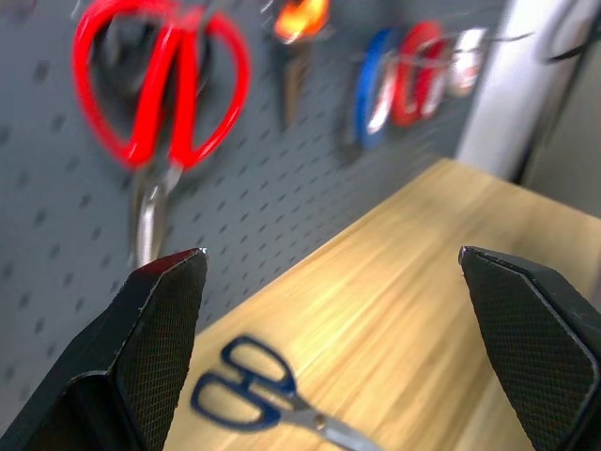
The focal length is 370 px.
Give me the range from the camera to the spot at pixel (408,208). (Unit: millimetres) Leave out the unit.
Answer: 558
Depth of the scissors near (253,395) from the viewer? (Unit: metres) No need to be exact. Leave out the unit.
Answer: 0.32
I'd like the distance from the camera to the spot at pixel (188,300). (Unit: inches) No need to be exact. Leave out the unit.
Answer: 4
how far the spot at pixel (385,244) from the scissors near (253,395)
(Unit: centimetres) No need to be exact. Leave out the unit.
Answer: 26
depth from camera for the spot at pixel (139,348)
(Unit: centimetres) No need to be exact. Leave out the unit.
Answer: 6
